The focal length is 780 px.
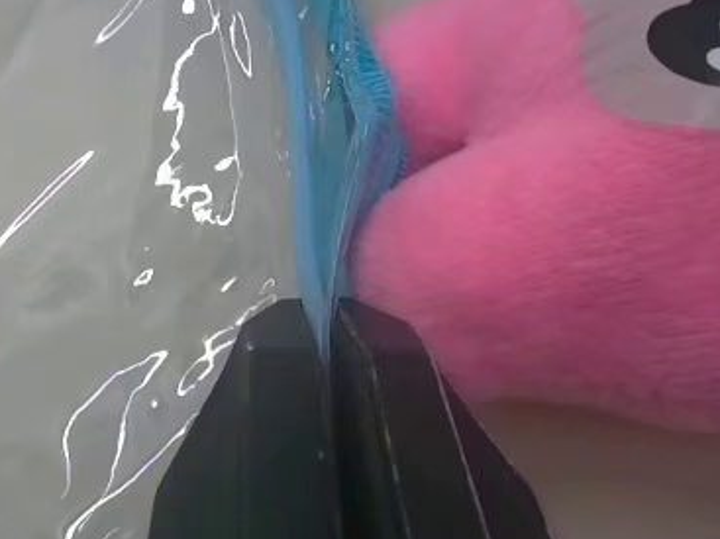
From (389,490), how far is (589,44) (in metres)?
0.07

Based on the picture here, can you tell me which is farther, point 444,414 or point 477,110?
point 477,110

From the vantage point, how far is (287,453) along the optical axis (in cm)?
6.3

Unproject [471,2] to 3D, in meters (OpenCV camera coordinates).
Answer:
(0.016, -0.039, 0.117)

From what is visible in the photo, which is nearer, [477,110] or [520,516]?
[520,516]

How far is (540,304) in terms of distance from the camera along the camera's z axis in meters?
0.09

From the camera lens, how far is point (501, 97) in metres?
0.11

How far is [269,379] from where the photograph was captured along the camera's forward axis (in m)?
0.07

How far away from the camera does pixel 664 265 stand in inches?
3.27

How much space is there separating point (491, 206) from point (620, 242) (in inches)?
0.59

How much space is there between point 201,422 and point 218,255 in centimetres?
5.1

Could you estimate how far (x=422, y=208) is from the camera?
96 millimetres

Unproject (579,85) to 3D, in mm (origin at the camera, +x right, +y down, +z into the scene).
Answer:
(26, -22, 98)

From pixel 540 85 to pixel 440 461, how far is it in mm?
57

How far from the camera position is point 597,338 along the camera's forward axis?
88 mm

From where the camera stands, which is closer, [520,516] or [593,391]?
[520,516]

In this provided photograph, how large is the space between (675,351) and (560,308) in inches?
0.48

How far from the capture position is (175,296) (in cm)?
11.3

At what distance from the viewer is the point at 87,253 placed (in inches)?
4.69

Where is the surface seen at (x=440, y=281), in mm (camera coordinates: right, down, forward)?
(9, 1, 92)

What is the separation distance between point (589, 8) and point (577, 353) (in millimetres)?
45
